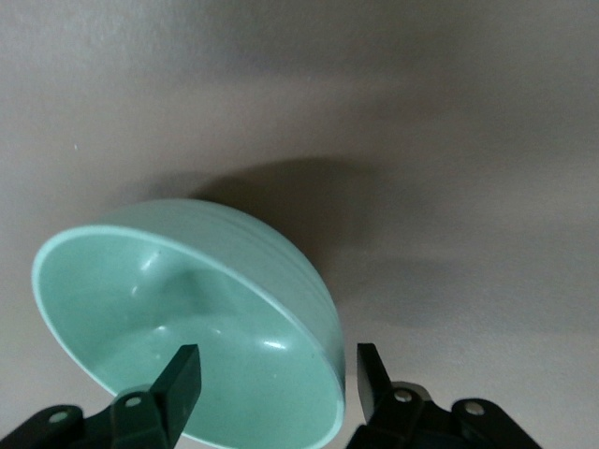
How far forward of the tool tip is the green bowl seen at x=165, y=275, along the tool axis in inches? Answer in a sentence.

That'd be 1.2 in.

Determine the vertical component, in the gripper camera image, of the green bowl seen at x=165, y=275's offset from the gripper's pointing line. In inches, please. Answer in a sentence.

The green bowl seen at x=165, y=275 is 1.2 in up.

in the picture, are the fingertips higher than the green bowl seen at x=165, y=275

No.

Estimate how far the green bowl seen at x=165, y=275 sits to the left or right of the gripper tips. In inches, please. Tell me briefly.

Something like 2.4 in left.

